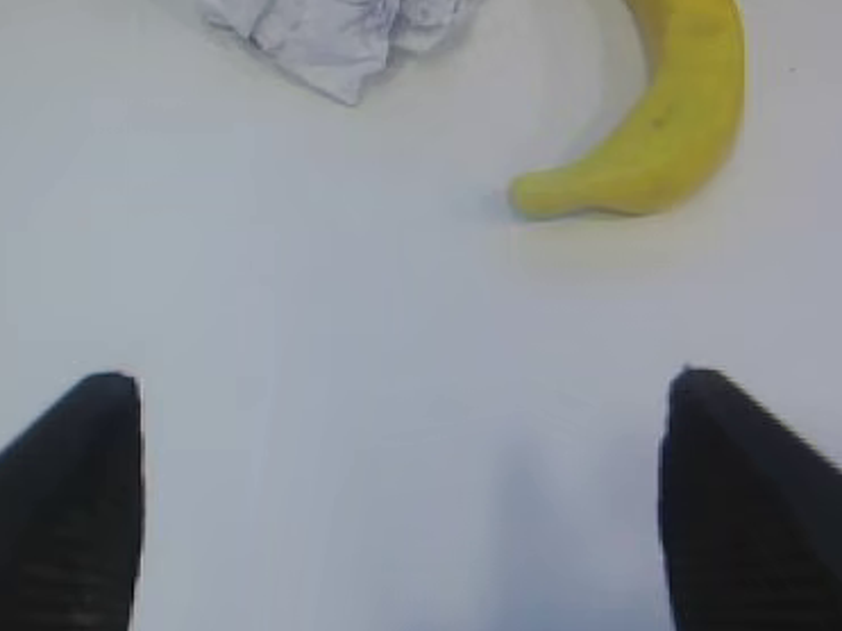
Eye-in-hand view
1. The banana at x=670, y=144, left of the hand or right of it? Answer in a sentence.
The banana at x=670, y=144 lies to the gripper's right.
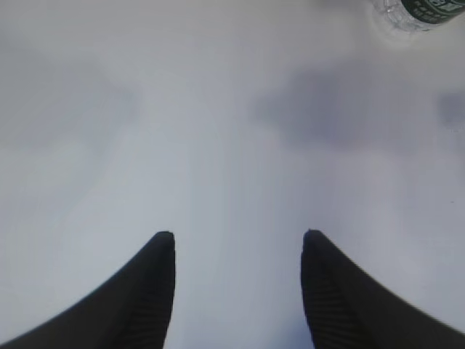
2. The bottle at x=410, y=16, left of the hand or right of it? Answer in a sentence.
The bottle at x=410, y=16 lies to the gripper's right.
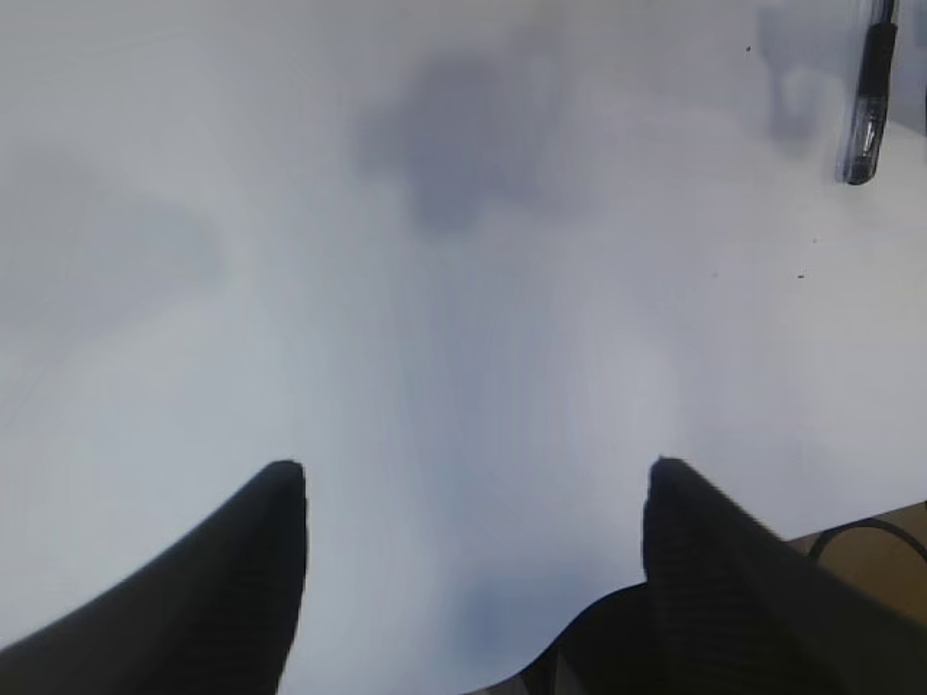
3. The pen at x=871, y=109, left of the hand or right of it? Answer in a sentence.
The pen at x=871, y=109 lies to the gripper's right.
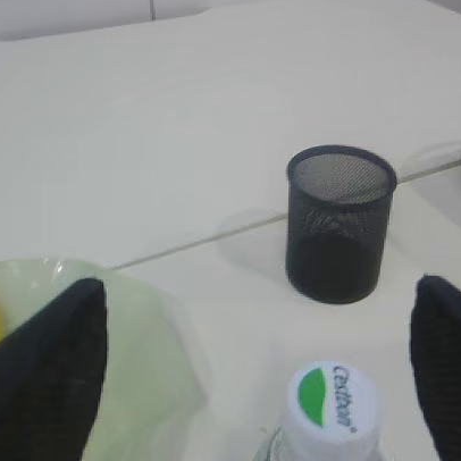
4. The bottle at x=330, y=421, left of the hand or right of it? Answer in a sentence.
The bottle at x=330, y=421 lies to the gripper's right.
